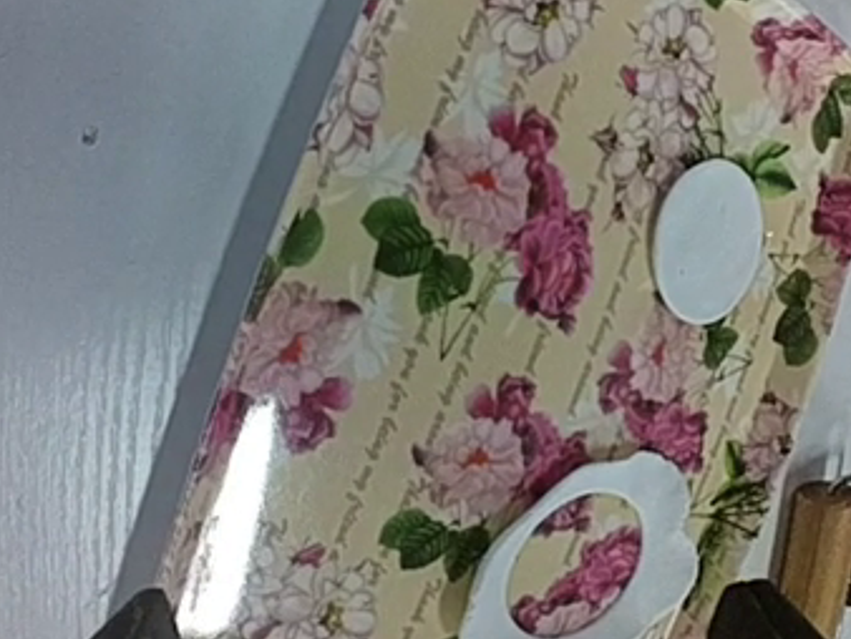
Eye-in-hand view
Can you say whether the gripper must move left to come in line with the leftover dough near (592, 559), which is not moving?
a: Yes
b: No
b
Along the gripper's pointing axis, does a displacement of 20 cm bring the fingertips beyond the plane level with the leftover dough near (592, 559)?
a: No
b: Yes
b
